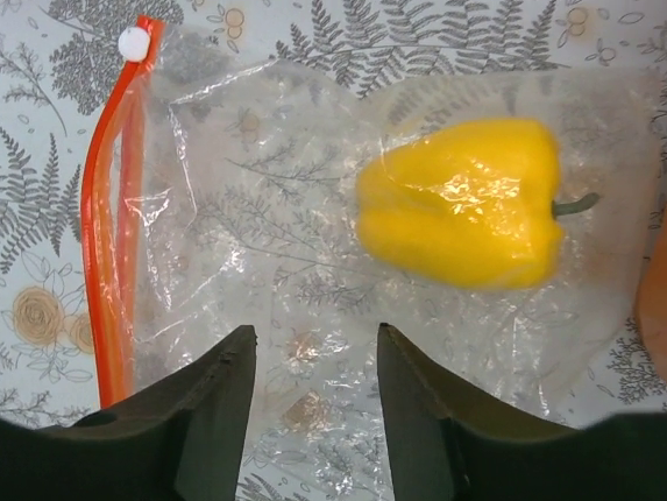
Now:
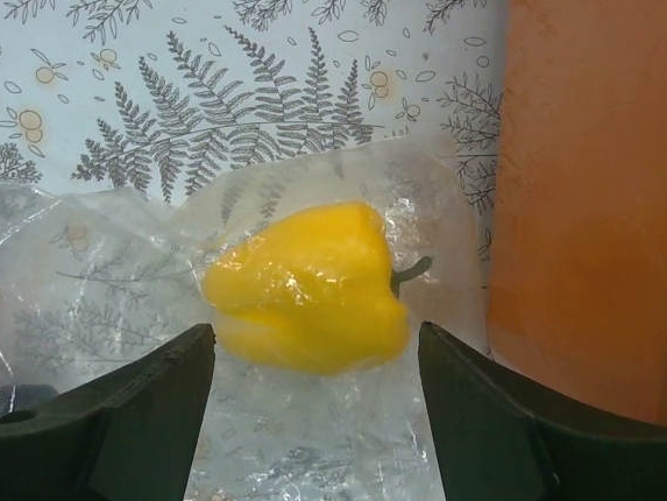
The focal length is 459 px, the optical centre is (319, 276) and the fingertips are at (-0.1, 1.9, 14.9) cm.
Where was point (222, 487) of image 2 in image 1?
[320, 392]
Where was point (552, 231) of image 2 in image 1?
out of view
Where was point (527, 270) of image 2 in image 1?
out of view
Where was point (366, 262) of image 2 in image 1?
[529, 180]
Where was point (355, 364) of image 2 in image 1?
[495, 281]
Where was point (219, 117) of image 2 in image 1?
[403, 35]
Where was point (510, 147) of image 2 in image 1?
out of view
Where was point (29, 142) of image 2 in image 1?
[229, 38]
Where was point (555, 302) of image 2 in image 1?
out of view
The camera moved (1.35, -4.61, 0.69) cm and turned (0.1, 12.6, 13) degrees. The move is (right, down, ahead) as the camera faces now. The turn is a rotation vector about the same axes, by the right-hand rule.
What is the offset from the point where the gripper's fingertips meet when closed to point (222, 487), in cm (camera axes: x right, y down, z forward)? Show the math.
In image 1: (320, 392)
Lens distortion: small
Without the rotation = (320, 392) rotated by (-0.1, -12.6, -13) degrees = (245, 403)
Parallax in y = 403 - 487 = -84 px
Pixels from centre = 403 - 276 = 127 px
Depth = (focal length * move down - pixels from centre * move ahead) / parallax = (459 * (-4.61) - 127 * 0.69) / (-84) = (-2115.99 - 87.63) / (-84) = -2203.62 / (-84) = 26.2 cm
Right of the camera = (x - centre x) * depth / focal length = (222 - 319) * 26.2 / 459 = -5.5 cm
Down from the camera = (y - centre y) * depth / focal length = (487 - 276) * 26.2 / 459 = 12.0 cm
Offset = (right, down, depth) - fingertips = (-5.5, 12.0, 26.2) - (-0.1, 1.9, 14.9) = (-5.4, 10.1, 11.3) cm
Between the fingers? no
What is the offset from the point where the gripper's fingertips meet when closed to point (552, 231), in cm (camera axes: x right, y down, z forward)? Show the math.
In image 1: out of view, so can't triangulate
Depth ≈ 16.0 cm
Right of the camera = (x - centre x) * depth / focal length = (552 - 319) * 16.0 / 459 = 8.1 cm
Down from the camera = (y - centre y) * depth / focal length = (231 - 276) * 16.0 / 459 = -1.6 cm
Offset = (right, down, depth) - fingertips = (8.1, -1.6, 16.0) - (-0.1, 1.9, 14.9) = (8.2, -3.5, 1.1) cm
Between the fingers? no
